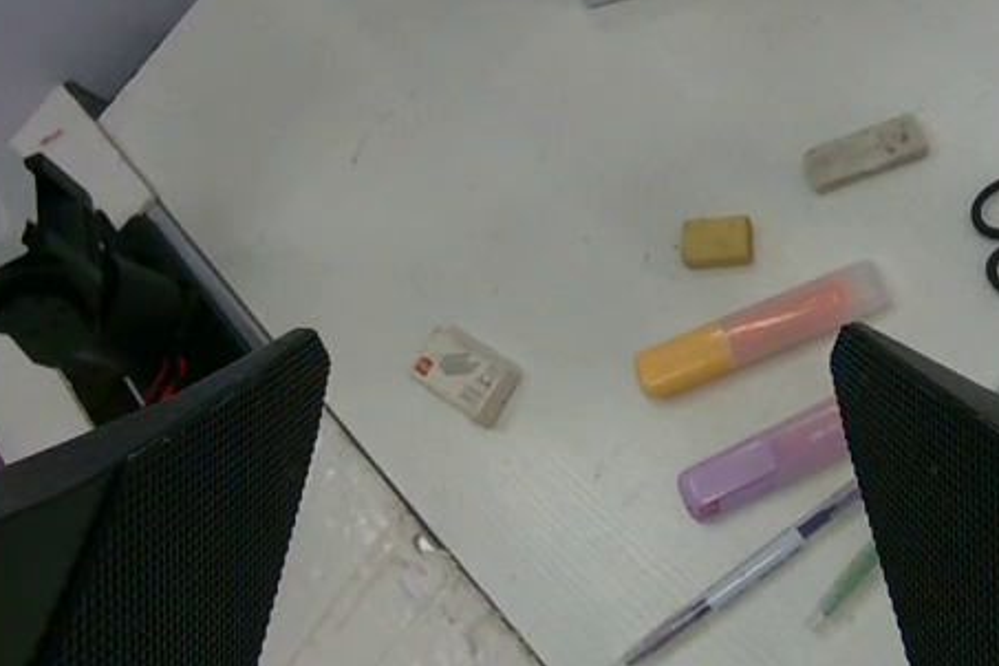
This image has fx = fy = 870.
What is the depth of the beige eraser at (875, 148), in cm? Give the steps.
True span ≈ 5.7 cm
Endpoints: (803, 174), (924, 132)
Apparent span = sqrt((924 - 803)^2 + (174 - 132)^2) = 128 px
Depth = focal length * true span / apparent span = 870 * 5.7 / 128 = 38.7 cm
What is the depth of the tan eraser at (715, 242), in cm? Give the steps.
True span ≈ 3.5 cm
Endpoints: (679, 245), (752, 240)
Apparent span = sqrt((752 - 679)^2 + (245 - 240)^2) = 73 px
Depth = focal length * true span / apparent span = 870 * 3.5 / 73 = 41.7 cm
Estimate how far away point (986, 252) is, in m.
0.374
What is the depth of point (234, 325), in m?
0.533
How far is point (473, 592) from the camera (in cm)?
40.7
